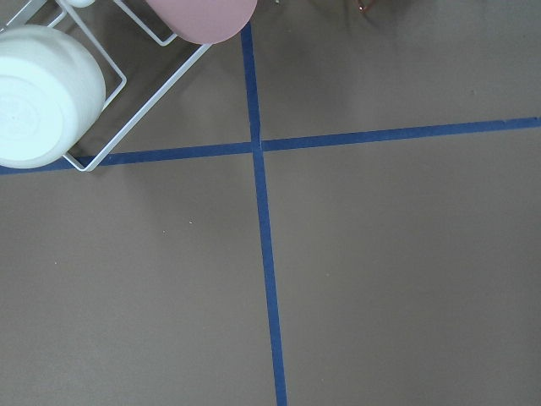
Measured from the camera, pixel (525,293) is 0.374 m away.
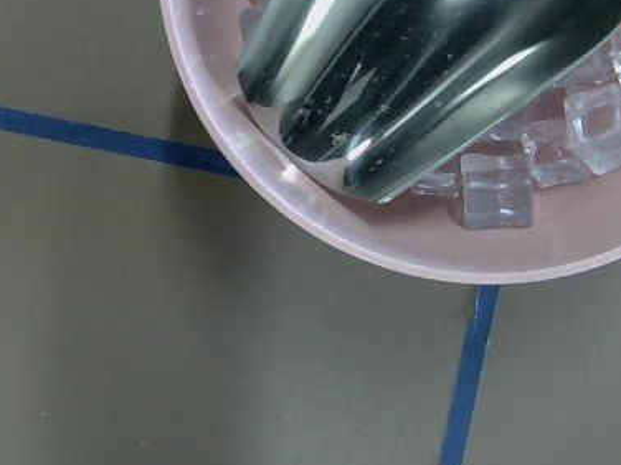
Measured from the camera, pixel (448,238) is 0.274 m away.
